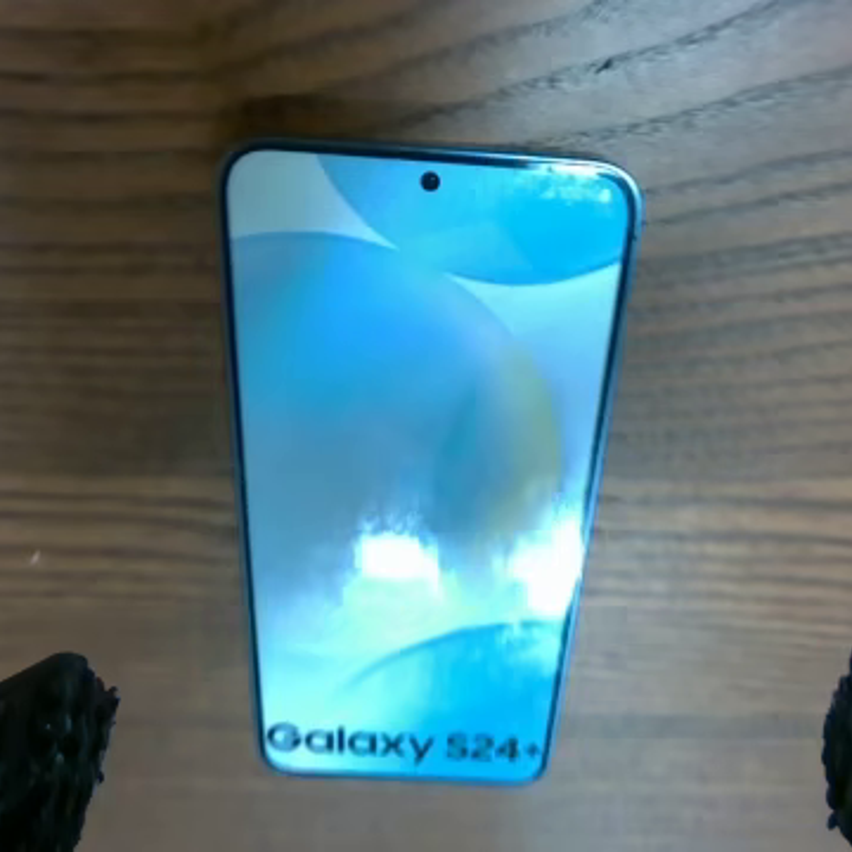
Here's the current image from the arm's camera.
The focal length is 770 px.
Checking: how far is the phone at pixel <424, 261> from my camera right now? Reply in plain English.
Answer:
Roughly 141 mm from the viewpoint.
What gripper opening do I need for the phone at pixel <424, 261>? Reply in plain English.
Answer:
Best guess: 75 mm.
